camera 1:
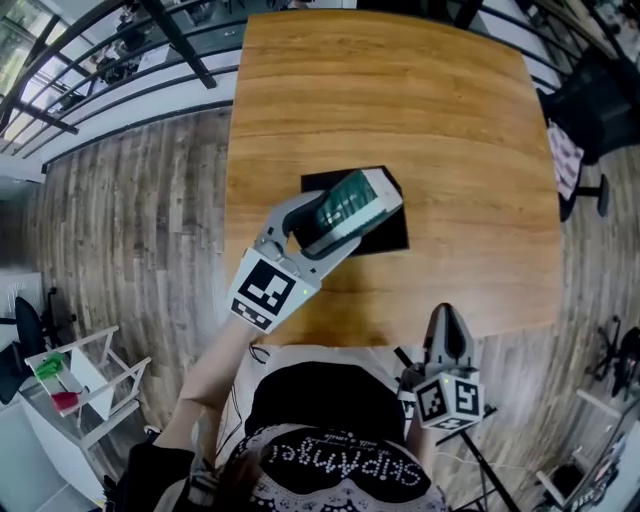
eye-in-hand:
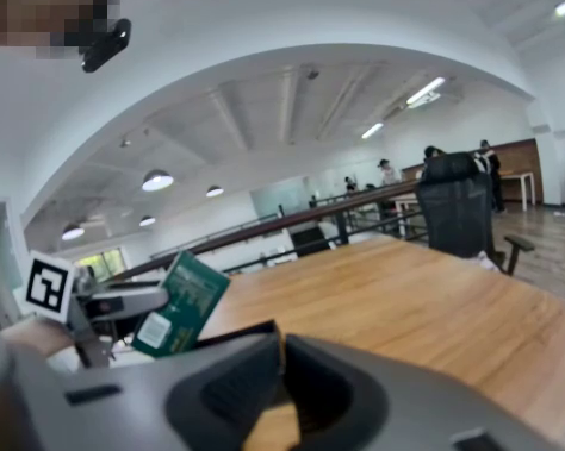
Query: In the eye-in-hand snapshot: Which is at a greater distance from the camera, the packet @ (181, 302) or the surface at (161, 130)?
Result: surface at (161, 130)
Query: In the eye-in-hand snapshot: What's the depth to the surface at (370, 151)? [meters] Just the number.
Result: 5.98
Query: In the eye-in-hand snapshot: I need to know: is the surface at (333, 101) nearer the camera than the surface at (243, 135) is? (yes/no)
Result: yes
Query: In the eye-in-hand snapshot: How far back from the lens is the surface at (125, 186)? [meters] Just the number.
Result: 4.74
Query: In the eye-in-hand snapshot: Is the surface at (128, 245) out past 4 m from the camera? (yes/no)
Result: yes
